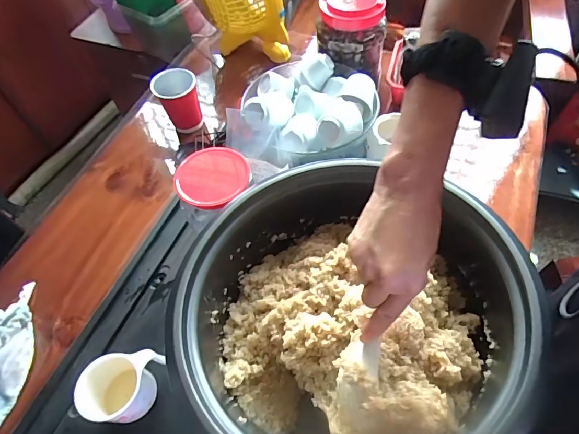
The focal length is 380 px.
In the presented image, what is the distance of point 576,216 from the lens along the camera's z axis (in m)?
1.186

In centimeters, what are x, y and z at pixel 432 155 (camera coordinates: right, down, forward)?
(11.0, -4.6, 28.9)

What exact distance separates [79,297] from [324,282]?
1.228ft

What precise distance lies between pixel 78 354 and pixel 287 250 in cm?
31.9

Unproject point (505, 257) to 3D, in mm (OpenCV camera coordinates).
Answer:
(231, 45, 390)

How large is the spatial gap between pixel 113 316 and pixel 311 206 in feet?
1.091

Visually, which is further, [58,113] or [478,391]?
[58,113]

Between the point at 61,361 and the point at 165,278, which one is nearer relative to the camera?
the point at 61,361

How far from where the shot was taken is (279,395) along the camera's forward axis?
0.463 metres

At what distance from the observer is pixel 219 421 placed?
1.086ft

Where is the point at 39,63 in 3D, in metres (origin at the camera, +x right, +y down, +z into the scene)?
(-0.779, -0.473, 1.301)

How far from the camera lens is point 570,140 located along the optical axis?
3.799 ft

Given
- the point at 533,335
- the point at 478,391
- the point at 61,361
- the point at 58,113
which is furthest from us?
the point at 58,113

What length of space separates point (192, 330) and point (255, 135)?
31.0 centimetres

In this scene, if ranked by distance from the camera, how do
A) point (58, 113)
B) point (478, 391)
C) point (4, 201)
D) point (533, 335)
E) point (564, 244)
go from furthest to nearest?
1. point (58, 113)
2. point (564, 244)
3. point (4, 201)
4. point (478, 391)
5. point (533, 335)

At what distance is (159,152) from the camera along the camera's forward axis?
2.280 ft

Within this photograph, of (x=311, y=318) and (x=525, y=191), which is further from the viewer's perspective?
(x=525, y=191)

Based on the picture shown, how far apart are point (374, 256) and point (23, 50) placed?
1.395 meters

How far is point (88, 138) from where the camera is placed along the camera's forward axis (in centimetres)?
153.1

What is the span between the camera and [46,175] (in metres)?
1.482

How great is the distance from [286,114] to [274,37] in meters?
0.215

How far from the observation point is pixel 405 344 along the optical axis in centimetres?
34.6

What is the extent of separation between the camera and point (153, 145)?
0.705 m
